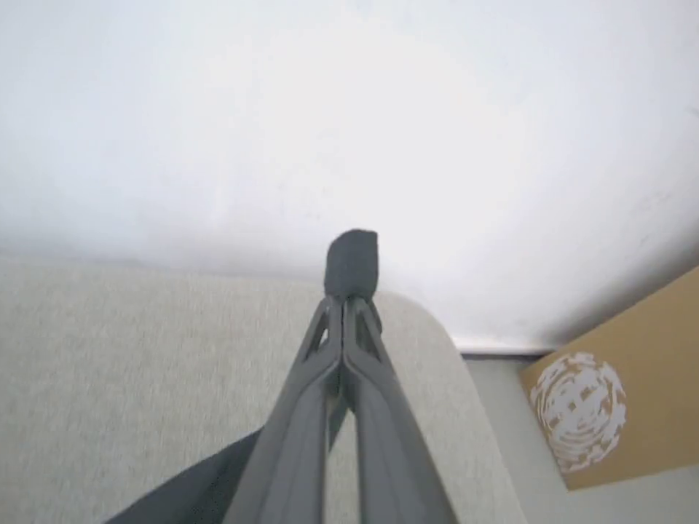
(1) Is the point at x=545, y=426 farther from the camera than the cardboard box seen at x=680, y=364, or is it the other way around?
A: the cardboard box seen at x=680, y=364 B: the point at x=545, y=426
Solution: B
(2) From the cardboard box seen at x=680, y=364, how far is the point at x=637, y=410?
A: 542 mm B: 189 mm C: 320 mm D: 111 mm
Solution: D
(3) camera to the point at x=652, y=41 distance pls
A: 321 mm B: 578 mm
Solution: A
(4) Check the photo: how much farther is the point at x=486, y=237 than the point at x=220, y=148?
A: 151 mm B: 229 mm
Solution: A
